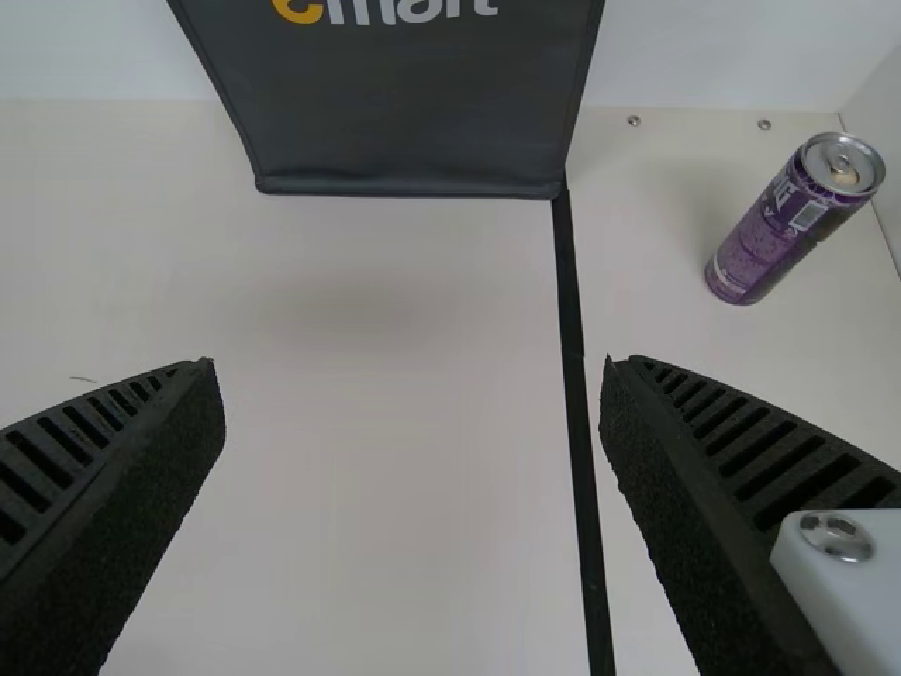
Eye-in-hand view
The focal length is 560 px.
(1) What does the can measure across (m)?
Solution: 0.05
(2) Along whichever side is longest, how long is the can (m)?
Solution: 0.16
